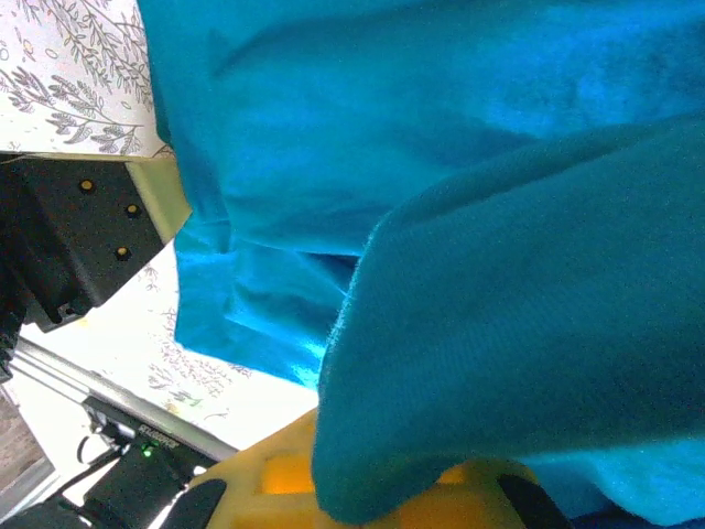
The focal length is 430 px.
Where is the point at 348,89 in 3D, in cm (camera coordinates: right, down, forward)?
(-0.2, -5.7, 14.0)

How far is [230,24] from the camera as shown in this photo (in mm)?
151

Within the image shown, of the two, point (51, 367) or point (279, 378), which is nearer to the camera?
point (279, 378)

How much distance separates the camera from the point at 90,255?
0.16m

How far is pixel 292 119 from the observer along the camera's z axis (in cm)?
15.2

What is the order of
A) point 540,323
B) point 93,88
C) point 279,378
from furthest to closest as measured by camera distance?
point 279,378 > point 93,88 > point 540,323

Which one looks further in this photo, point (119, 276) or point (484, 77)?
point (119, 276)

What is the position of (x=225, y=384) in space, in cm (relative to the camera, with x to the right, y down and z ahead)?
(-8.9, 8.2, 29.2)

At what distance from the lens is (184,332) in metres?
0.25

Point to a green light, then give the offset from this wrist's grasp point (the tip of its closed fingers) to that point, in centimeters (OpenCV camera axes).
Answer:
(147,452), offset (-19.0, 13.4, 29.1)

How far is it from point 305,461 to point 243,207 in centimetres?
12.6

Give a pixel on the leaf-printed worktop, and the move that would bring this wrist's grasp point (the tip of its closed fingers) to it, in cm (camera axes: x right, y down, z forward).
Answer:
(66, 77), offset (-14.4, -12.8, 11.7)

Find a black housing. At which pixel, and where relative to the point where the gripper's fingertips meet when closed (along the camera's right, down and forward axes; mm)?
(77, 236), offset (-105, -46, 66)

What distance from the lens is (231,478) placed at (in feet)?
0.21

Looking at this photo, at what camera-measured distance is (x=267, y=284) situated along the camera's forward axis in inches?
7.97

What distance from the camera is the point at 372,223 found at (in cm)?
16.0

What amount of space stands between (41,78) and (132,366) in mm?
219

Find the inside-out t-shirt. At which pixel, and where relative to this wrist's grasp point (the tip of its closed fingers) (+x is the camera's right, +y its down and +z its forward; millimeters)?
(463, 144), offset (33, -73, 42)

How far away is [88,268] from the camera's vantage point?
0.538ft

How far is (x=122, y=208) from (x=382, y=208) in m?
0.10

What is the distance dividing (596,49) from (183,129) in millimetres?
155
